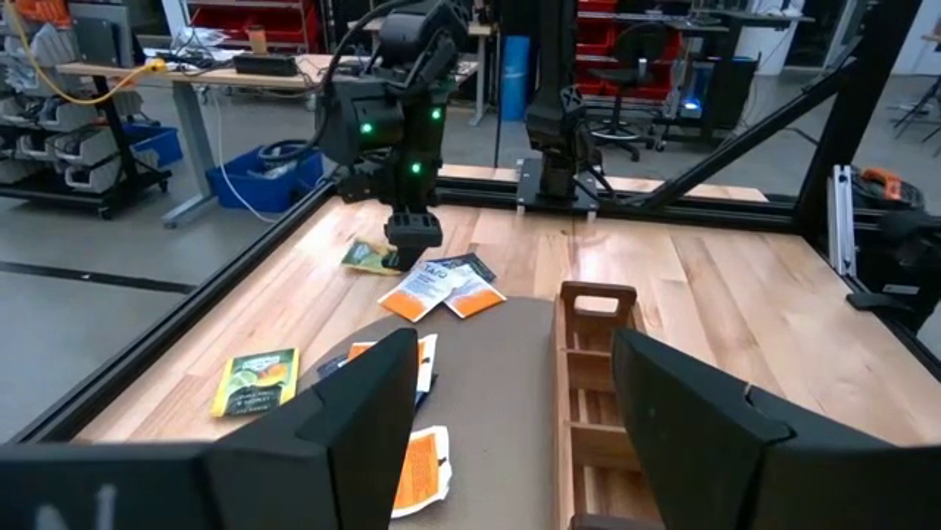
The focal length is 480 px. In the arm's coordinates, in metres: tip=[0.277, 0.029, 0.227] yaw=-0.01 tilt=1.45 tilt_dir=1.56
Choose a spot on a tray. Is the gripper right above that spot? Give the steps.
Tray: at (603, 492)
Going straight down, the gripper lands: below the picture
Error right in the picture ≈ 0.087 m
Error up in the picture ≈ 0.139 m
Picture right, in the arm's axes = (cos(yaw), sin(yaw)) = (cos(-0.01), sin(-0.01)) = (1.000, -0.010)
Picture up, in the arm's axes = (-sin(yaw), cos(yaw)) = (0.010, 1.000)
Move = error right × picture right + error up × picture up = 0.087 × (1.000, -0.010) + 0.139 × (0.010, 1.000) = (0.088, 0.138) m
Goal = tip + move = (0.277, 0.029) + (0.088, 0.138) = (0.365, 0.167) m
Length of the move = √(0.088² + 0.138²) = 0.164 m
Lined up (within 0.02 m)? 0.164 ≥ 0.02, so no
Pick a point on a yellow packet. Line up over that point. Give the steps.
Yellow packet: at (475, 296)
Going straight down, the gripper lands: below the picture
Error right in the picture ≈ -0.006 m
Error up in the picture ≈ 0.368 m
Picture right, in the arm's axes = (cos(yaw), sin(yaw)) = (cos(-0.01), sin(-0.01)) = (1.000, -0.010)
Picture up, in the arm's axes = (-sin(yaw), cos(yaw)) = (0.010, 1.000)
Move = error right × picture right + error up × picture up = -0.006 × (1.000, -0.010) + 0.368 × (0.010, 1.000) = (-0.002, 0.368) m
Goal = tip + move = (0.277, 0.029) + (-0.002, 0.368) = (0.275, 0.397) m
Length of the move = √((-0.002)² + 0.368²) = 0.368 m
Lined up before moving (within 0.02 m)? 0.368 ≥ 0.02, so no
